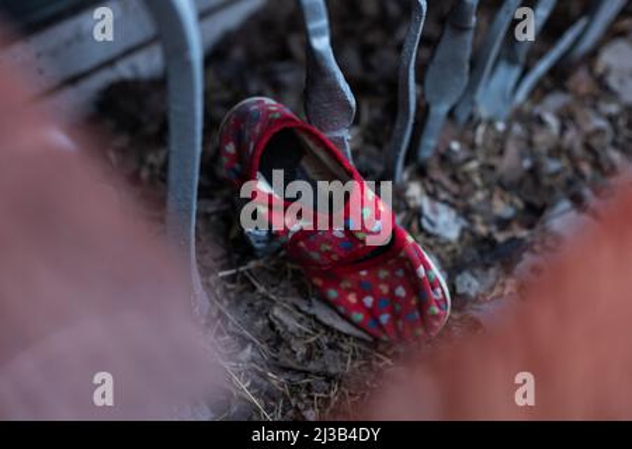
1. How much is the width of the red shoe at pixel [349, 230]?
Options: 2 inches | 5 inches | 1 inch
2 inches
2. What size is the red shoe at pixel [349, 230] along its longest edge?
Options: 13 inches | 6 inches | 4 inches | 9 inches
6 inches
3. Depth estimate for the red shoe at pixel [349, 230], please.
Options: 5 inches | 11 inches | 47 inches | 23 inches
23 inches
